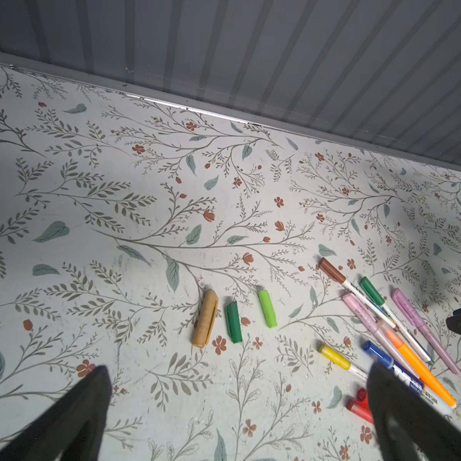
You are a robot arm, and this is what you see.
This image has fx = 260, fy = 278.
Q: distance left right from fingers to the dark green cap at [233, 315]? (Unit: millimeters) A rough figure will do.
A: left by 2 mm
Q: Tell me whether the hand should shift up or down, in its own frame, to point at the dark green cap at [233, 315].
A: down
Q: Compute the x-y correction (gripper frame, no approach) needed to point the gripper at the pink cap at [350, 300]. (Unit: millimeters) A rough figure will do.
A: right by 160 mm / down by 152 mm
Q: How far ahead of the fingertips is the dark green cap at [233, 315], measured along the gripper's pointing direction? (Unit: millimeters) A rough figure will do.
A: 160 mm
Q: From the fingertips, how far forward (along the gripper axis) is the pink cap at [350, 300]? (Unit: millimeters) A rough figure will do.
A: 215 mm
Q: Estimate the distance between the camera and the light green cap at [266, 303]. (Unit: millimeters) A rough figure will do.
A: 313 mm
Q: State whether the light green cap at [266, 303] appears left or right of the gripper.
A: right
